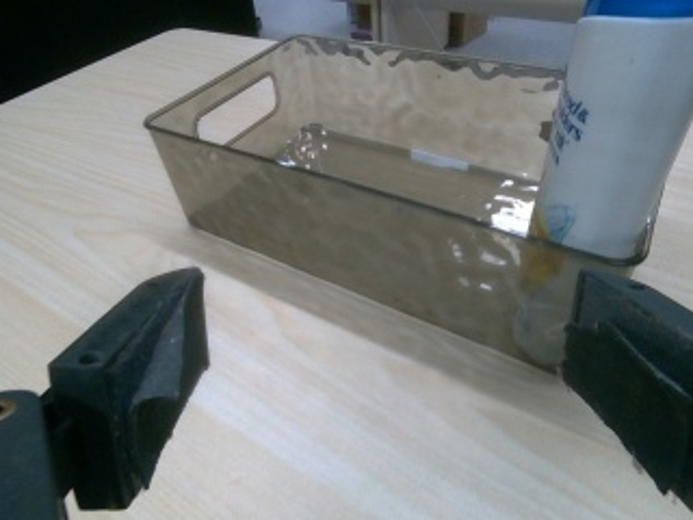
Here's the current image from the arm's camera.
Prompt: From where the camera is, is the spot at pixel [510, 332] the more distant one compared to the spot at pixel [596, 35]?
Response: Yep.

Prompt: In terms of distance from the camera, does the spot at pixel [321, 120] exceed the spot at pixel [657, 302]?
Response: Yep.

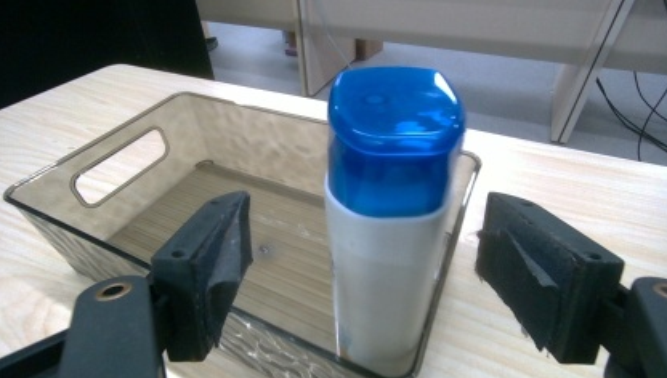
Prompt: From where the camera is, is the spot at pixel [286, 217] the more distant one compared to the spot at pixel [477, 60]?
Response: Nope.

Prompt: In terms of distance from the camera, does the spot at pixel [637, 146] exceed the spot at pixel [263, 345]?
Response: Yep.

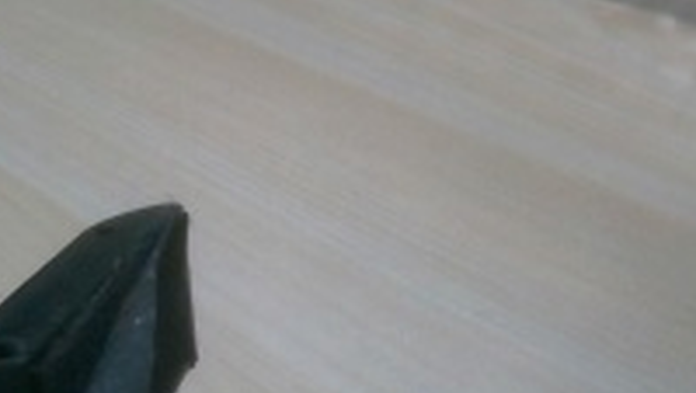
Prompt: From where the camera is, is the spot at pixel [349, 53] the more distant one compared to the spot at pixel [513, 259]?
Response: Yep.

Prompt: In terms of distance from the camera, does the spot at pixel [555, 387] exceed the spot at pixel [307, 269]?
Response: Nope.

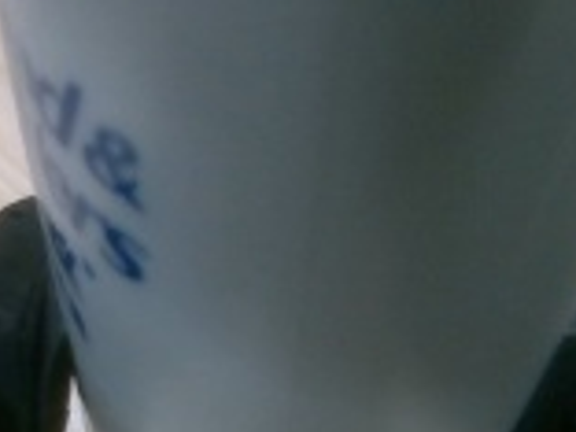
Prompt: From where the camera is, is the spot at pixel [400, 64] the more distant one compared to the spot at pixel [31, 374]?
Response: Nope.

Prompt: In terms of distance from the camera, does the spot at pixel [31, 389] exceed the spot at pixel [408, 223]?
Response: Yep.

